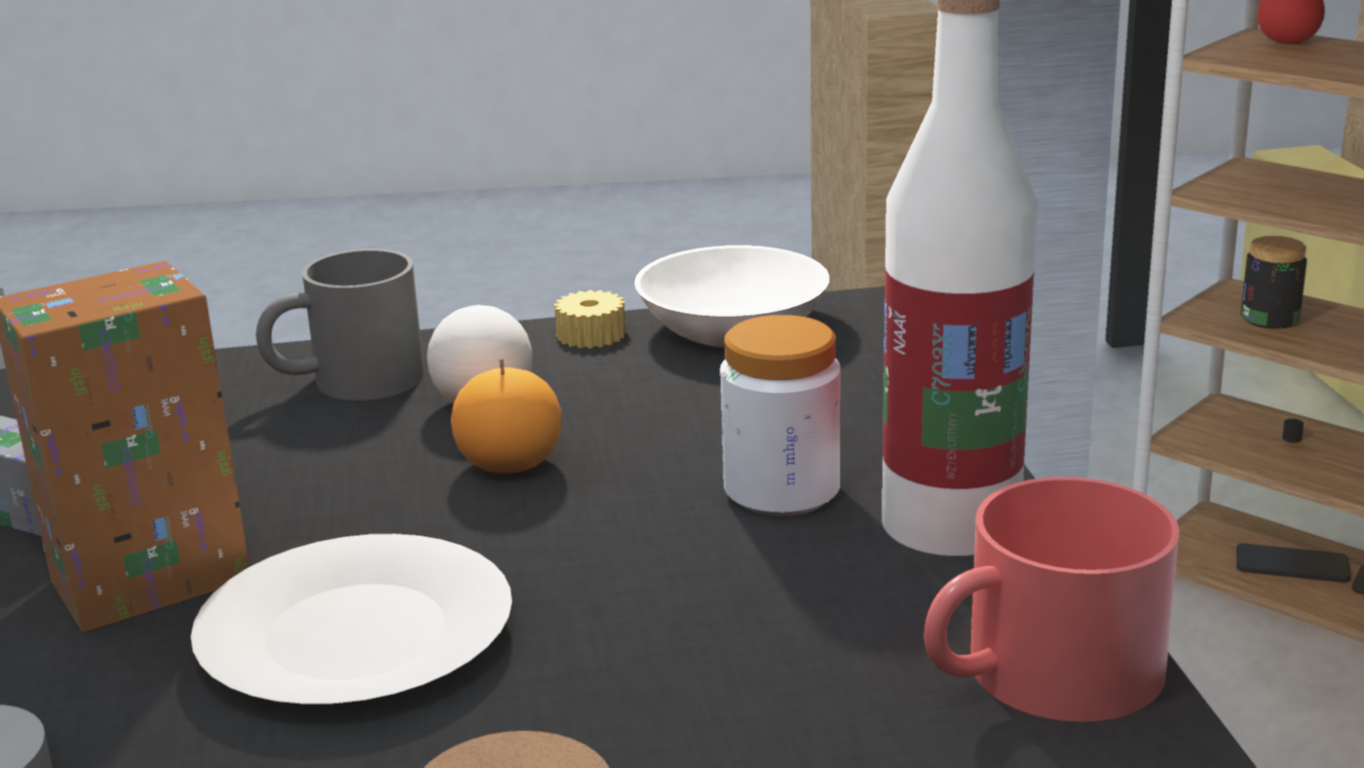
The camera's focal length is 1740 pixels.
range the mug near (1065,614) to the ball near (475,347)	445 mm.
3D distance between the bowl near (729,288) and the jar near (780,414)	330 mm.
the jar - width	64 mm.
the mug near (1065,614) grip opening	104 mm.
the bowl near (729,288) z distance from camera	1259 mm.
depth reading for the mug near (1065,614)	767 mm.
